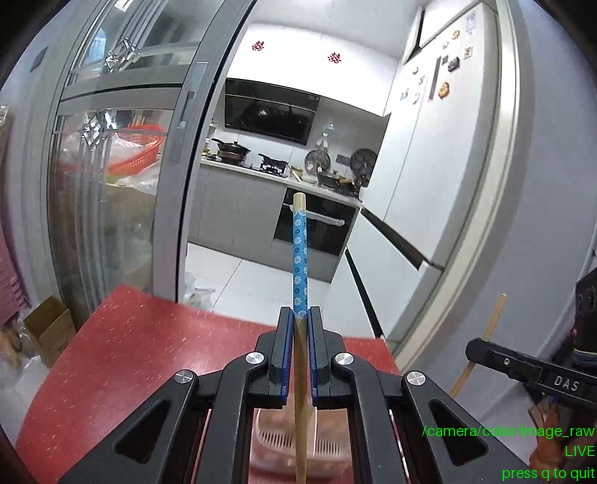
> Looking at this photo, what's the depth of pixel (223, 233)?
1.943 meters
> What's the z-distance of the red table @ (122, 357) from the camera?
0.304 meters
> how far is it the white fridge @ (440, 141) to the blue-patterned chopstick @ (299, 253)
0.729 meters
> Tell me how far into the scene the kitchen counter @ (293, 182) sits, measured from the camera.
1.761 meters
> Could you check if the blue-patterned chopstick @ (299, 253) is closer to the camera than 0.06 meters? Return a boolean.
False
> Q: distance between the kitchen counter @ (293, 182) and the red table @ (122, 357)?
1.671 meters
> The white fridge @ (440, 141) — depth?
0.580 meters
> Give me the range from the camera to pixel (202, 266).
1.717 meters
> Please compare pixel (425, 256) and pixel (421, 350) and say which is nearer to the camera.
Pixel (421, 350)
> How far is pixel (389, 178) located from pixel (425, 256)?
0.558 meters
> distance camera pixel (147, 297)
0.479 meters
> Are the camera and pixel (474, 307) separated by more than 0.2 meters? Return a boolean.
True
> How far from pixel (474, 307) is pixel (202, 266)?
1.763 meters
